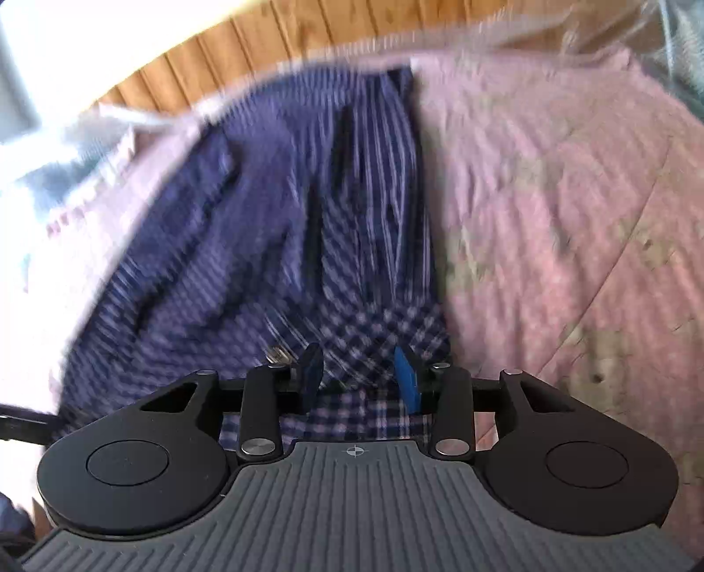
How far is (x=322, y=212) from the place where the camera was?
0.867ft

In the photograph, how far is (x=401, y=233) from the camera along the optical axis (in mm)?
225

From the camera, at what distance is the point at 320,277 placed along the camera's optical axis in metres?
0.222

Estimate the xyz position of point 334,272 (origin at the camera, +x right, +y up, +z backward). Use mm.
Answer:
(-17, 22, -221)

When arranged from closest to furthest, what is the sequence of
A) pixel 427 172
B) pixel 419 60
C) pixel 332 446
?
pixel 332 446 < pixel 427 172 < pixel 419 60

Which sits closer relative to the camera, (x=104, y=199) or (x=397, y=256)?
(x=397, y=256)

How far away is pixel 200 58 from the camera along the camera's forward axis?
0.461m

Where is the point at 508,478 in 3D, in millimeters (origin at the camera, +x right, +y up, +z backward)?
(27, -32, -49)

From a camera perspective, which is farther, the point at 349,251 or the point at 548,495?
the point at 349,251

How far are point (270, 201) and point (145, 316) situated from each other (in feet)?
0.520

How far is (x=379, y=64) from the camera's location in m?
0.460

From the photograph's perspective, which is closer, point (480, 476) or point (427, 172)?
point (480, 476)

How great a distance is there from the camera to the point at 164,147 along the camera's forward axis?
23.40 inches

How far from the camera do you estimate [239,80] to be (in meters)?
0.506

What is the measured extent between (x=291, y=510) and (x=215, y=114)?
726 millimetres

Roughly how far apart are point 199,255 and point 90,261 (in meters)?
0.267

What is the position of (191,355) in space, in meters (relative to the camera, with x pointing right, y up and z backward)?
(-0.117, -0.035, -0.204)

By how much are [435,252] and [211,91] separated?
2.042ft

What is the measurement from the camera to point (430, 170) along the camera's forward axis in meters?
0.278

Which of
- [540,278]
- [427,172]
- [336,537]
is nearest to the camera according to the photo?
[336,537]

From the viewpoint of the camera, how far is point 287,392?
0.297 ft

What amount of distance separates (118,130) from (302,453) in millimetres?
887

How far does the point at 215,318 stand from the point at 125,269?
0.192 m
